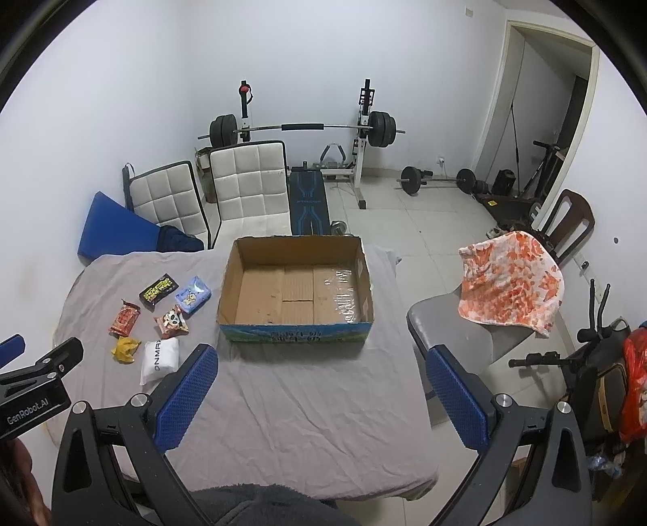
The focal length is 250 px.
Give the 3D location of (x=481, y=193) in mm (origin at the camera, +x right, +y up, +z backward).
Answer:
(1827, 917, -2342)

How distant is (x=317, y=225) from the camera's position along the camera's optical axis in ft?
5.606

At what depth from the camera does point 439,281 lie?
159.9 centimetres

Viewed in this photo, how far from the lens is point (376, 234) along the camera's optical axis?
6.151 ft

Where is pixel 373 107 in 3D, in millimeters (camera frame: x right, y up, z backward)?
(460, 1477, -1842)

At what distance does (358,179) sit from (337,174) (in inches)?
8.84

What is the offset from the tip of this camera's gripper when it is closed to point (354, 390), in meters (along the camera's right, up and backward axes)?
(0.068, -0.215, -0.367)

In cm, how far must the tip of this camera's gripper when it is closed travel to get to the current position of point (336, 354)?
44.6

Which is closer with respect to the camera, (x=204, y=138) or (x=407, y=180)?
(x=204, y=138)

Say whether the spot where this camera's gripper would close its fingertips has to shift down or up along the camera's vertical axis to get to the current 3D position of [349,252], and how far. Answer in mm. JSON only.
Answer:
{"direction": "up", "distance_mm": 94}

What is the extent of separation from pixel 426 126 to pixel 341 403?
248.8 cm

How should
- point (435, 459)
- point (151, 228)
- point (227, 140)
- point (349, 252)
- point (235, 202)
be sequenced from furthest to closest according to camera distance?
point (227, 140) → point (235, 202) → point (151, 228) → point (349, 252) → point (435, 459)

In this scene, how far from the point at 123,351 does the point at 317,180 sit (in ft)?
6.057

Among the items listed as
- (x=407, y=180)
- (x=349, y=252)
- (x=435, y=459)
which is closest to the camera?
(x=435, y=459)

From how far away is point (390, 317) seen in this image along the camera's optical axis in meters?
0.617

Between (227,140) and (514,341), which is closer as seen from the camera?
(514,341)

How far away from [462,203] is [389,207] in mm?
928

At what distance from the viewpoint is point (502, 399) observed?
0.065 m

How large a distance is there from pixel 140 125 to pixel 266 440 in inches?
61.39

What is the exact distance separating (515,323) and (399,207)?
159.2 centimetres

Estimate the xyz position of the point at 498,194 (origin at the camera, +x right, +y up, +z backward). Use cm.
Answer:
(221.1, 99.3, -243.4)

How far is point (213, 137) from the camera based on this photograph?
1.544m

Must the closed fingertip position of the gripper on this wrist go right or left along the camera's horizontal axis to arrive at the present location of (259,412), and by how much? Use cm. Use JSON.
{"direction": "left", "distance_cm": 13.3}

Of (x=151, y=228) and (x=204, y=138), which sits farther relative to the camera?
(x=204, y=138)

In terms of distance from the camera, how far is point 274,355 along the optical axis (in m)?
0.543

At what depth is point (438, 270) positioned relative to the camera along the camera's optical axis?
1.668 metres

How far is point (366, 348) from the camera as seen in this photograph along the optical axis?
1.838 ft
